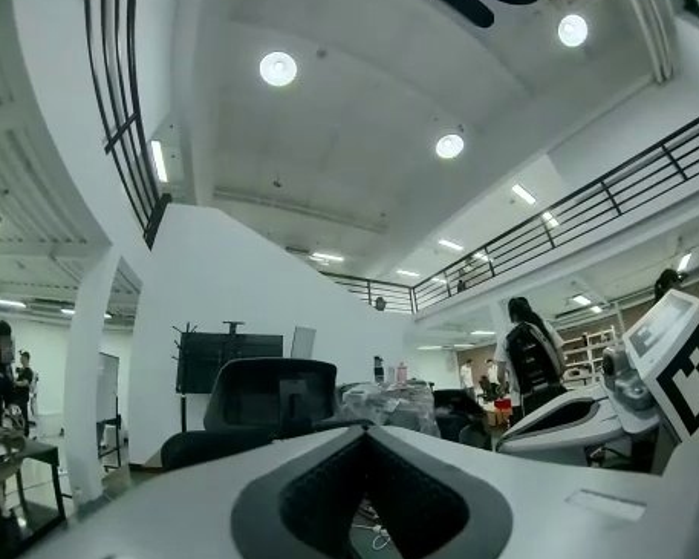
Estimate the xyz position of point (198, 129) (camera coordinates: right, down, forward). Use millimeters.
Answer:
(-2676, -2726, 3426)

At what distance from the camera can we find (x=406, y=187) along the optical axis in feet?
19.59

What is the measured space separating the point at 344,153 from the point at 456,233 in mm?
4361

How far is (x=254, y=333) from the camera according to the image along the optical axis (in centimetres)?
272.7

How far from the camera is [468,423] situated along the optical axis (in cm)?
172.0

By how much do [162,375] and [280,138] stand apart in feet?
16.26

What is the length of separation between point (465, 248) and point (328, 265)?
5112 mm

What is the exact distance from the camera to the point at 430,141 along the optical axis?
15.404 feet

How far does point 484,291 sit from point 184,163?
622.2cm

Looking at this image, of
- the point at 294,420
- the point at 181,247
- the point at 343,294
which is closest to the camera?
the point at 294,420

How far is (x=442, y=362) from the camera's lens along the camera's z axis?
7377 mm

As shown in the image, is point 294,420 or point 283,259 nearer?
point 294,420

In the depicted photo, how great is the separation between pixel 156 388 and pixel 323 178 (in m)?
5.53

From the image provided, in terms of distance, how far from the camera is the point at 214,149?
15.242 feet

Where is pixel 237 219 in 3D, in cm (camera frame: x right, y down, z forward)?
(-335.9, -185.6, 666.5)

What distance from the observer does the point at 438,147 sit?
3.81m

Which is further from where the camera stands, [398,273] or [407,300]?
[398,273]

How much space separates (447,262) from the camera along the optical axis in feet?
28.50

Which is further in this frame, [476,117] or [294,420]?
[476,117]

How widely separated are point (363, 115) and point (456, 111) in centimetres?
188.4

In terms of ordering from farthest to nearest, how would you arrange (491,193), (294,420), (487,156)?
(491,193) > (487,156) > (294,420)

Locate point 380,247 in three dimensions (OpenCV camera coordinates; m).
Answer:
(1.099, -1.182, 8.330)

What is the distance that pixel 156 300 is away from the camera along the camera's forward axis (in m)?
2.37
